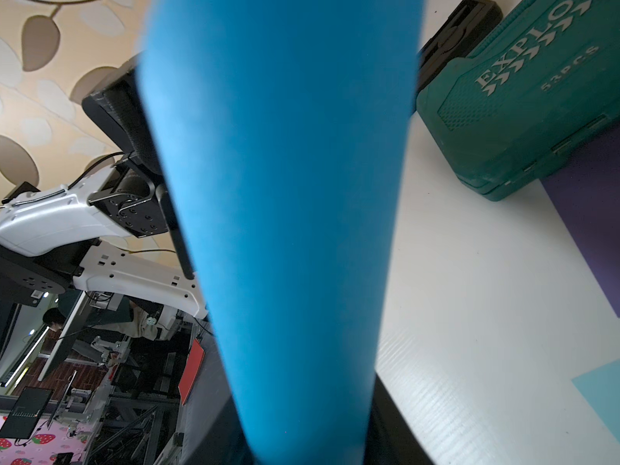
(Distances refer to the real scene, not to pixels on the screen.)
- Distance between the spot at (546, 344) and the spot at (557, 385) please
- 1.0 inches
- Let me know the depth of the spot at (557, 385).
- 7.5 inches
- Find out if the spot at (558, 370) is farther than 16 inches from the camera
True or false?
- false
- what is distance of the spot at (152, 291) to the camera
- 16.0 inches
